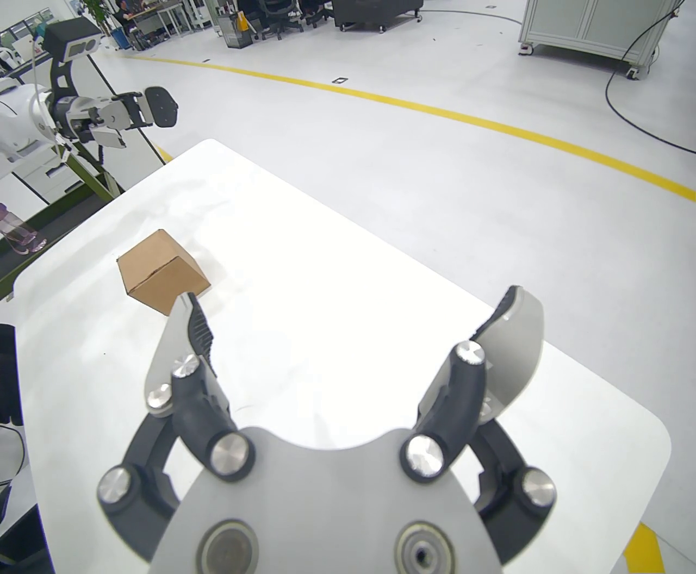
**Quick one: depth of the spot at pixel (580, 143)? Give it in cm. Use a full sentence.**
The spot at pixel (580, 143) is at a depth of 136.0 cm.

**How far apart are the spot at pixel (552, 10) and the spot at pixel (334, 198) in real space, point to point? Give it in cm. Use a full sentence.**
A straight line from the spot at pixel (552, 10) to the spot at pixel (334, 198) would be 218.8 cm long.

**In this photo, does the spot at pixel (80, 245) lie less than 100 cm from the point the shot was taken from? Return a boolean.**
True

